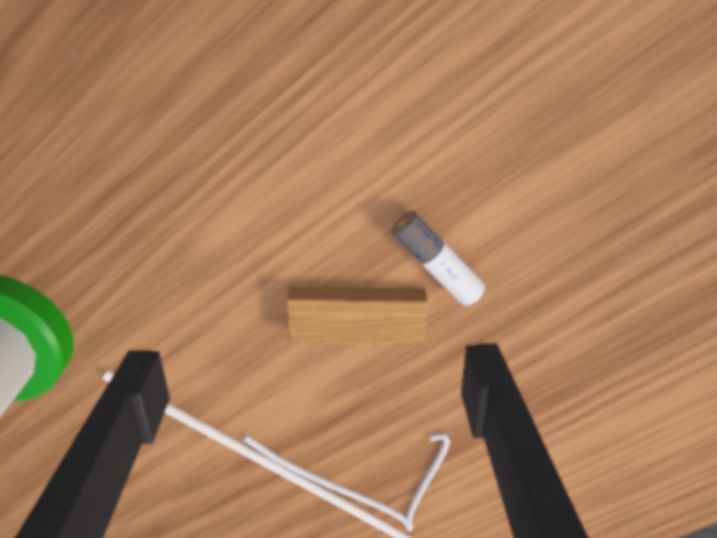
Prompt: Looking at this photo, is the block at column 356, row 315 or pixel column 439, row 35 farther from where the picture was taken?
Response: block at column 356, row 315

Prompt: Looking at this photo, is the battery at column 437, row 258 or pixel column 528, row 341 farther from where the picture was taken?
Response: pixel column 528, row 341

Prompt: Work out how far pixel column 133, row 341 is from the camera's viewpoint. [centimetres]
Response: 35.6

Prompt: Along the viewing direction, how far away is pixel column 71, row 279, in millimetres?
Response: 332

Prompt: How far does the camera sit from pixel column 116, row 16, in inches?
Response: 10.1

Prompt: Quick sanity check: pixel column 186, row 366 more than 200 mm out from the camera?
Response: Yes.

